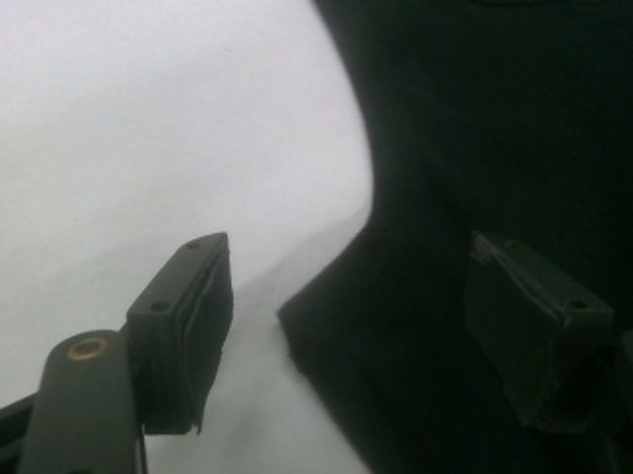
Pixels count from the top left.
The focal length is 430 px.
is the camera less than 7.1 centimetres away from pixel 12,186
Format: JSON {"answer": false}
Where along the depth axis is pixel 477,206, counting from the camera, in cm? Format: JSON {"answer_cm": 15}
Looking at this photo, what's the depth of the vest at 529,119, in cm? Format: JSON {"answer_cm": 17}
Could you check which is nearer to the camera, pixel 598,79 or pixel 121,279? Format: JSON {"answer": "pixel 121,279"}
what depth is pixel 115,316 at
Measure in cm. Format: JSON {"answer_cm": 12}
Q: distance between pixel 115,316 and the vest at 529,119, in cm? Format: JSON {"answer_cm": 16}
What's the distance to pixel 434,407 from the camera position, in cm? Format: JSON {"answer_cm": 11}
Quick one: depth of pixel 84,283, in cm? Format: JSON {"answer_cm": 12}
